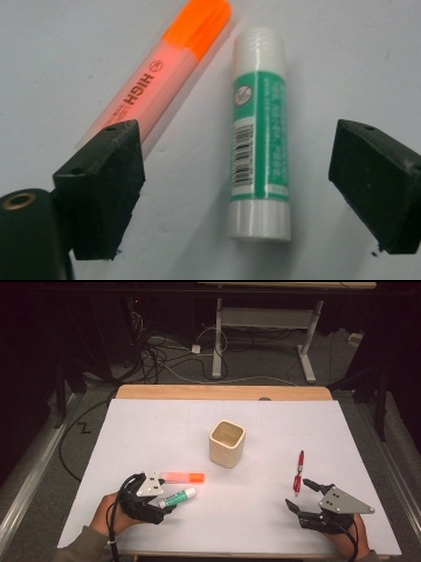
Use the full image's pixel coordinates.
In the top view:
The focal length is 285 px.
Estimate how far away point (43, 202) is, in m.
0.07
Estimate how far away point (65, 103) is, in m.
0.16
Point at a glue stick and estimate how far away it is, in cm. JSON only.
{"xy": [259, 138], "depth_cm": 11.5}
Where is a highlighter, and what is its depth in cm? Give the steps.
Pixel: (161, 79)
Opposite edges: (141, 65), (177, 92)
Apparent span = sqrt((177 - 141)^2 + (92 - 65)^2) = 45 px
Real span: about 2.3 cm
Distance = focal length * real span / apparent span = 285 * 2.3 / 45 = 14.6 cm
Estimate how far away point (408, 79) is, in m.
0.14
